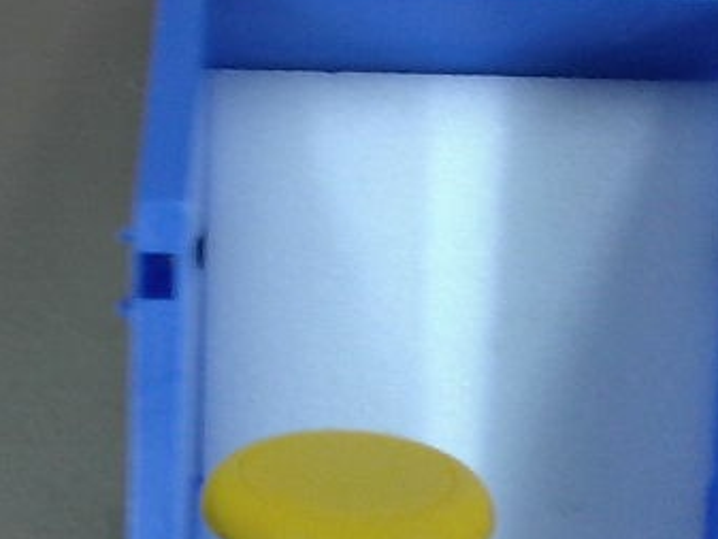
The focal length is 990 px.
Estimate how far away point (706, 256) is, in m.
0.331
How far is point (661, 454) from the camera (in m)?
0.336
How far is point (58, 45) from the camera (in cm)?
34.6
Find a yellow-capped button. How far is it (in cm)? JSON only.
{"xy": [327, 508], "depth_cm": 14.0}
